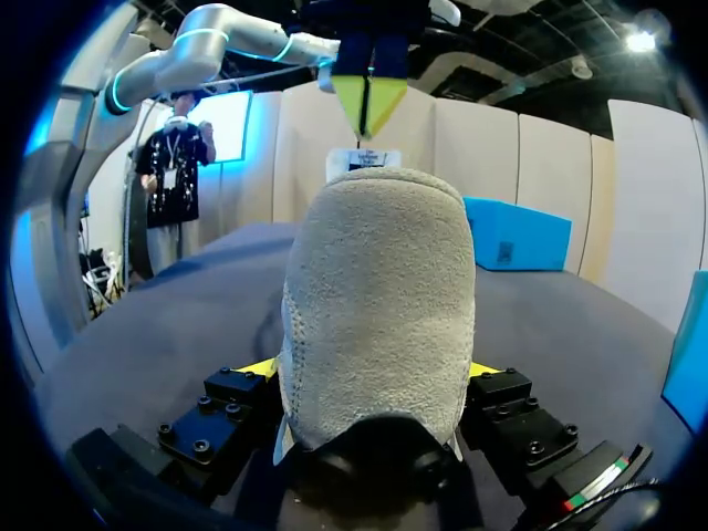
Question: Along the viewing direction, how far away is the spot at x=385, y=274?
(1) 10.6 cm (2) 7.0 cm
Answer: 2

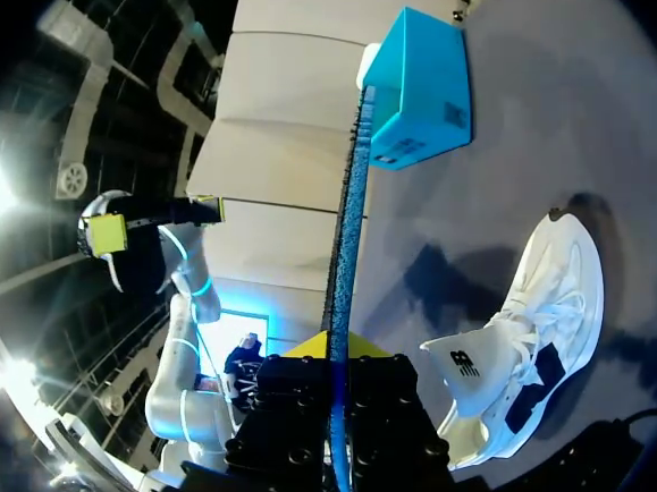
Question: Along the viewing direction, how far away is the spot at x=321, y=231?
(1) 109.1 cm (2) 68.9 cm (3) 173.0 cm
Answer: 3

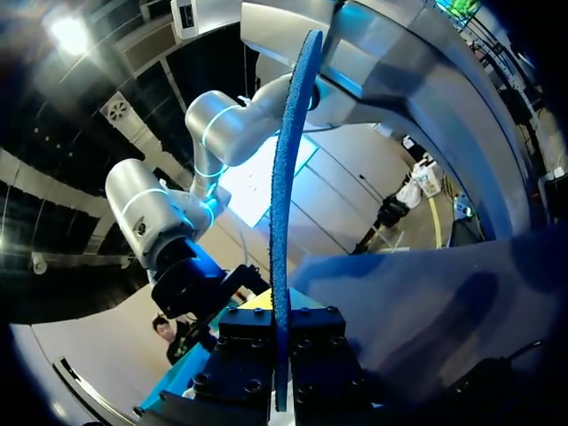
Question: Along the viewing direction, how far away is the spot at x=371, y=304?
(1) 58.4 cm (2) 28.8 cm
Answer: 2

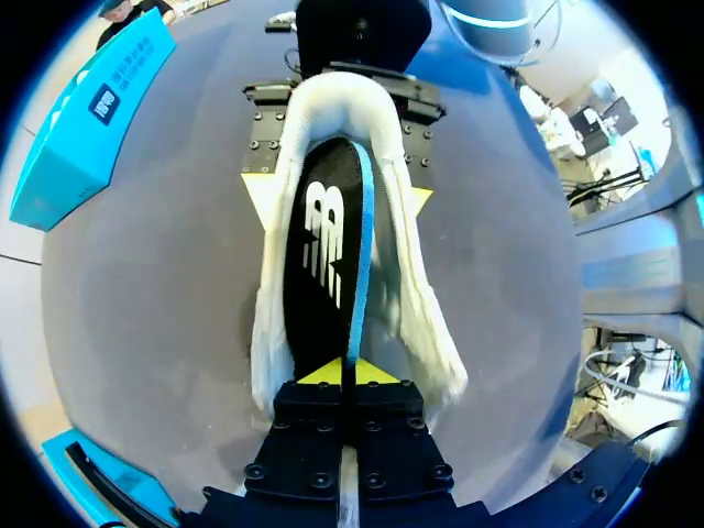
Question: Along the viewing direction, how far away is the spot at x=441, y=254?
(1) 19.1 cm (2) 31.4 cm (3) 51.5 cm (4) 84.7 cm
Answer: 1

